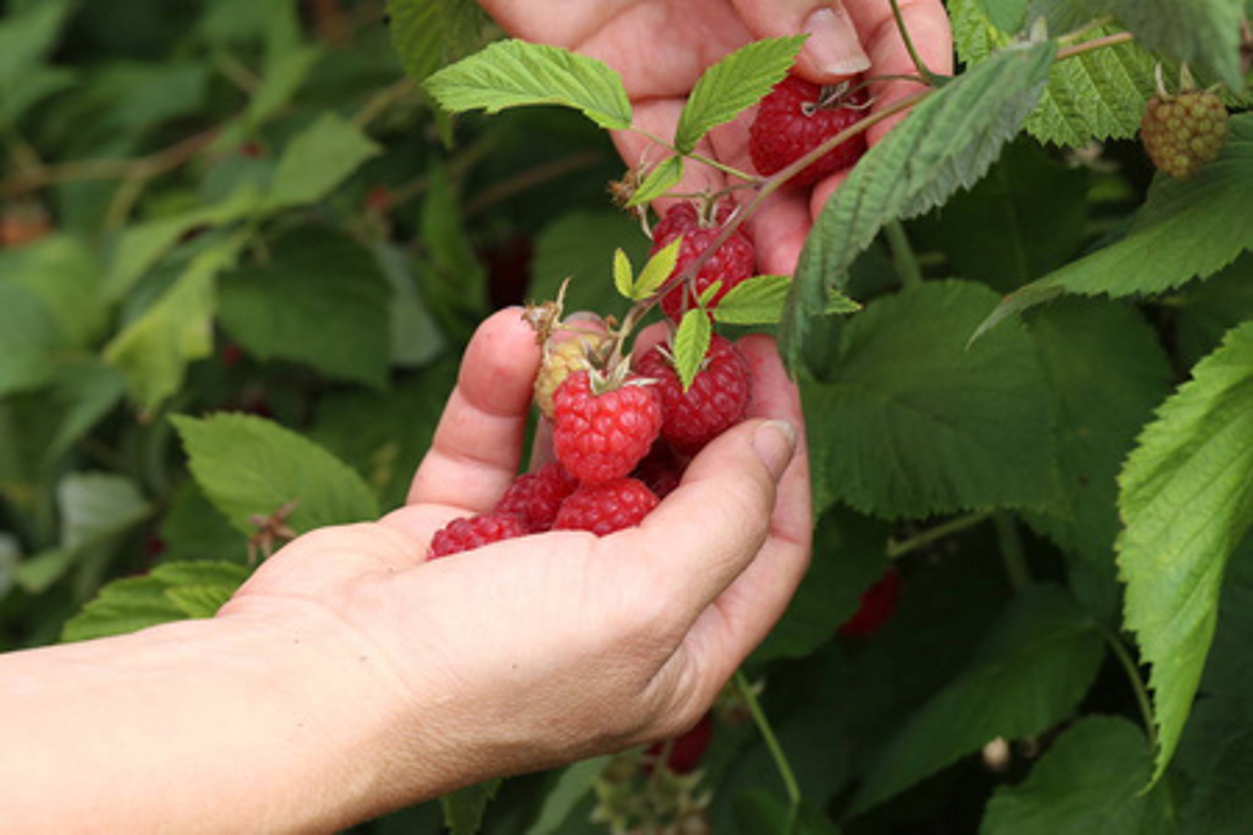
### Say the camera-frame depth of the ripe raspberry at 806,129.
about 507 millimetres

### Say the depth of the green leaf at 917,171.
about 413 millimetres

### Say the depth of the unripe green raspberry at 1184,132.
about 441 millimetres

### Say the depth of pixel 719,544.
about 467 millimetres

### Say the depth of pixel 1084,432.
about 551 millimetres

